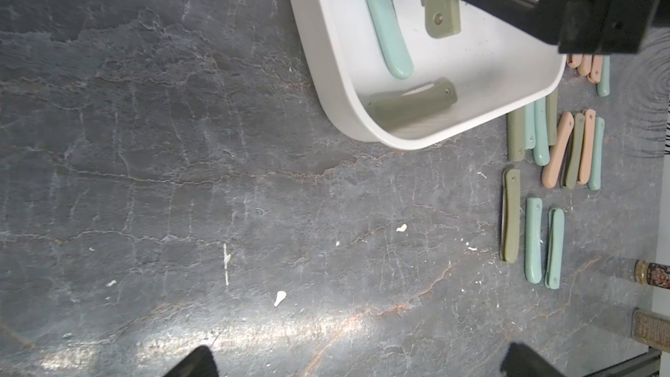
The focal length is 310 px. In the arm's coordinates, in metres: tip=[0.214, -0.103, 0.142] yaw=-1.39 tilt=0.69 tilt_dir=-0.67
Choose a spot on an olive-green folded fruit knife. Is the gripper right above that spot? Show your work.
Olive-green folded fruit knife: at (442, 8)
Going straight down, the gripper lands at: (254, 258)
Error right in the image ≈ 0.098 m
Error up in the image ≈ 0.149 m
Image right, in the arm's axes = (cos(yaw), sin(yaw)) = (cos(-1.39), sin(-1.39)) = (0.180, -0.984)
Image up, in the arm's axes = (-sin(yaw), cos(yaw)) = (0.984, 0.180)
Move = error right × image right + error up × image up = 0.098 × (0.180, -0.984) + 0.149 × (0.984, 0.180) = (0.164, -0.070) m
New position = tip + move = (0.214, -0.103) + (0.164, -0.070) = (0.378, -0.173) m
Length of the move = √(0.164² + (-0.070)²) = 0.178 m
Lined up (within 0.02 m)? 0.178 ≥ 0.02, so no
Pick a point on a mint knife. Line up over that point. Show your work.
Mint knife: at (381, 12)
Going straight down, the gripper lands at: (254, 258)
Error right in the image ≈ 0.101 m
Error up in the image ≈ 0.176 m
Image right, in the arm's axes = (cos(yaw), sin(yaw)) = (cos(-1.39), sin(-1.39)) = (0.180, -0.984)
Image up, in the arm's axes = (-sin(yaw), cos(yaw)) = (0.984, 0.180)
Move = error right × image right + error up × image up = 0.101 × (0.180, -0.984) + 0.176 × (0.984, 0.180) = (0.191, -0.068) m
New position = tip + move = (0.214, -0.103) + (0.191, -0.068) = (0.405, -0.171) m
Length of the move = √(0.191² + (-0.068)²) = 0.203 m
Lined up already (within 0.02 m)? 0.203 ≥ 0.02, so no
